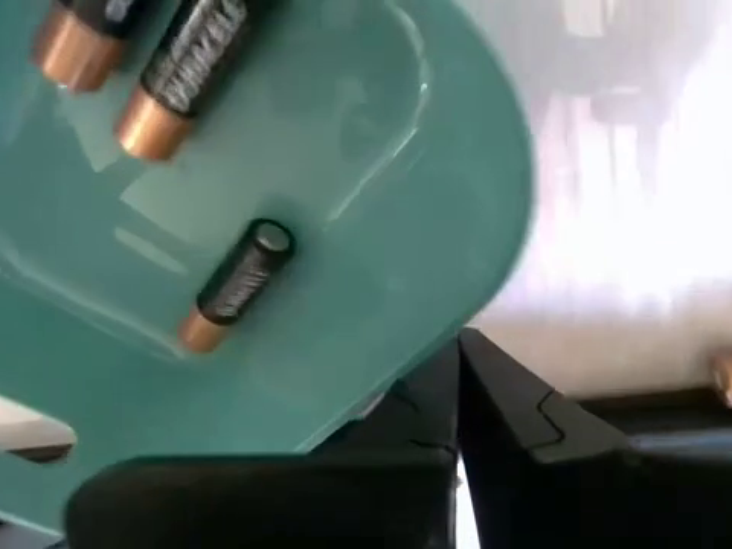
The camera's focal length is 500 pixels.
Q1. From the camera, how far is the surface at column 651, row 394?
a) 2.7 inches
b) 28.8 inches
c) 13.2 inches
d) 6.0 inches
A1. d) 6.0 inches

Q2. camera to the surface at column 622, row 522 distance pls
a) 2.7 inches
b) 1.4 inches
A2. b) 1.4 inches

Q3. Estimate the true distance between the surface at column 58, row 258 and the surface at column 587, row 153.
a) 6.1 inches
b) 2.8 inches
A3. a) 6.1 inches

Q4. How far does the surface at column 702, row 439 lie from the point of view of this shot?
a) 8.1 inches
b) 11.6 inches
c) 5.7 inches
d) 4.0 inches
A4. c) 5.7 inches

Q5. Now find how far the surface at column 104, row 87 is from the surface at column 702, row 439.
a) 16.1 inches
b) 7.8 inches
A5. b) 7.8 inches

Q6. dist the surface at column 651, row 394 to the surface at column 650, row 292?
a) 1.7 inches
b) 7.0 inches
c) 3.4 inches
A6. a) 1.7 inches

